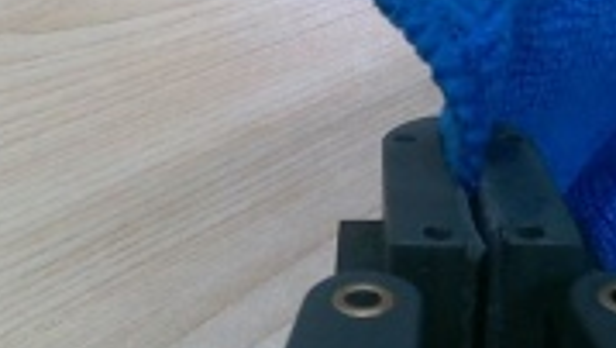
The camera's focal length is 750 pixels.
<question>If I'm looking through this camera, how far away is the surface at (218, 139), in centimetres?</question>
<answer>About 18.0 cm.</answer>
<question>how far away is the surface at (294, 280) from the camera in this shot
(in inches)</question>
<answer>6.2 in, roughly.</answer>
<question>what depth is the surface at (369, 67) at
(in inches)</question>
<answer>It's about 7.5 in away.</answer>
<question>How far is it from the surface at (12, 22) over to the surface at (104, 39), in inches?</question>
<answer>About 1.1 in.</answer>
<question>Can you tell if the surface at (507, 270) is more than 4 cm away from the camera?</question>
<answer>yes</answer>
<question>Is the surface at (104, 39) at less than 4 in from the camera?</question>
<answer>no</answer>
